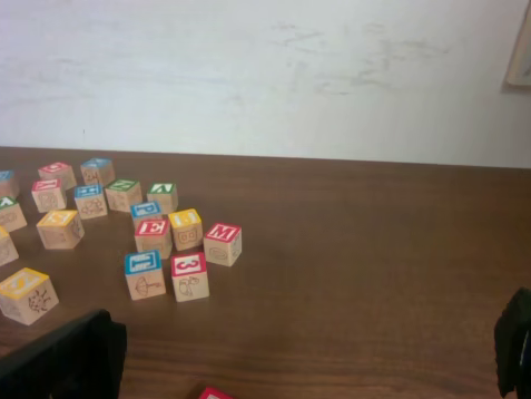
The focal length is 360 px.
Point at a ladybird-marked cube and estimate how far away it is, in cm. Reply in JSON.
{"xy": [23, 294], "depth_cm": 29.1}
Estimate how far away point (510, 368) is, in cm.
8.7
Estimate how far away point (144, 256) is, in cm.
33.7
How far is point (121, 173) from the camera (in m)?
0.561
